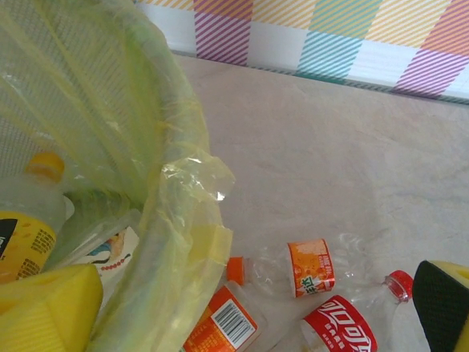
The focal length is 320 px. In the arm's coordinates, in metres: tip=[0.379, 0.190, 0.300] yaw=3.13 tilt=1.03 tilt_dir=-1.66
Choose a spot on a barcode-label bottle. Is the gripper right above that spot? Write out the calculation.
Barcode-label bottle: at (226, 325)
Going straight down, the gripper lands at: (227, 332)
Offset right in the image ≈ -0.001 m
Offset up in the image ≈ 0.006 m
Image right, in the arm's axes = (cos(yaw), sin(yaw)) = (cos(3.13), sin(3.13)) = (-1.000, 0.012)
Image up, in the arm's axes = (-sin(yaw), cos(yaw)) = (-0.012, -1.000)
Move = offset right × image right + offset up × image up = -0.001 × (-1.000, 0.012) + 0.006 × (-0.012, -1.000) = (0.001, -0.006) m
Target = tip + move = (0.379, 0.190) + (0.001, -0.006) = (0.380, 0.184) m
Distance to move = √(0.001² + (-0.006)²) = 0.006 m
Lined up (within 0.02 m)? 0.006 < 0.02, so yes
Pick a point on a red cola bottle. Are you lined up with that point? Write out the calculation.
Red cola bottle: at (341, 330)
Going straight down, the gripper lands at: (227, 332)
Offset right in the image ≈ 0.106 m
Offset up in the image ≈ 0.001 m
Image right, in the arm's axes = (cos(yaw), sin(yaw)) = (cos(3.13), sin(3.13)) = (-1.000, 0.012)
Image up, in the arm's axes = (-sin(yaw), cos(yaw)) = (-0.012, -1.000)
Move = offset right × image right + offset up × image up = 0.106 × (-1.000, 0.012) + 0.001 × (-0.012, -1.000) = (-0.106, 0.000) m
Target = tip + move = (0.379, 0.190) + (-0.106, 0.000) = (0.273, 0.190) m
Distance to move = √((-0.106)² + 0.000²) = 0.106 m
Lined up (within 0.02 m)? 0.106 ≥ 0.02, so no
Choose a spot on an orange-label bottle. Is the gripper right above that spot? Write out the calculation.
Orange-label bottle: at (309, 268)
Going straight down, the gripper lands at: (227, 332)
Offset right in the image ≈ 0.082 m
Offset up in the image ≈ 0.059 m
Image right, in the arm's axes = (cos(yaw), sin(yaw)) = (cos(3.13), sin(3.13)) = (-1.000, 0.012)
Image up, in the arm's axes = (-sin(yaw), cos(yaw)) = (-0.012, -1.000)
Move = offset right × image right + offset up × image up = 0.082 × (-1.000, 0.012) + 0.059 × (-0.012, -1.000) = (-0.083, -0.058) m
Target = tip + move = (0.379, 0.190) + (-0.083, -0.058) = (0.296, 0.132) m
Distance to move = √((-0.083)² + (-0.058)²) = 0.101 m
Lined up (within 0.02 m)? 0.101 ≥ 0.02, so no
